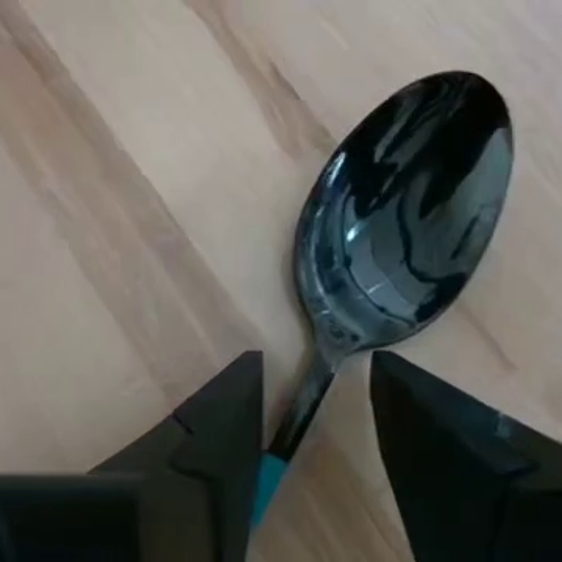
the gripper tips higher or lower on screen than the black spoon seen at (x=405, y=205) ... lower
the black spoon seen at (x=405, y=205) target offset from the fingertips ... 2 centimetres to the right, then 3 centimetres up, then 1 centimetre forward
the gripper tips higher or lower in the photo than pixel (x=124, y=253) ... lower
